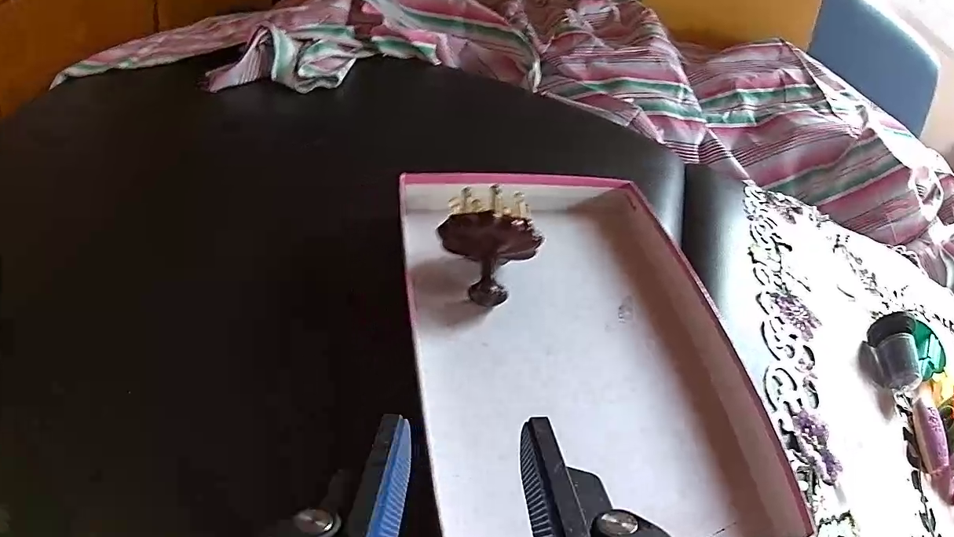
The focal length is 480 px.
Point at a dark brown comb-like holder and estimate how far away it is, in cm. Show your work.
Pixel: (495, 233)
Edge pixels: (462, 256), (531, 222)
Span in pixels = sqrt((531 - 462)^2 + (256 - 222)^2) = 77 px
Real span: about 4.8 cm
Depth = focal length * real span / span in pixels = 480 * 4.8 / 77 = 29.9 cm
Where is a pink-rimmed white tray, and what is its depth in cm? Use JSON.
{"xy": [608, 340], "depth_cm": 29.6}
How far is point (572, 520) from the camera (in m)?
0.08
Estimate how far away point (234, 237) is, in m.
0.32
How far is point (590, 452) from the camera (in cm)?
24.2
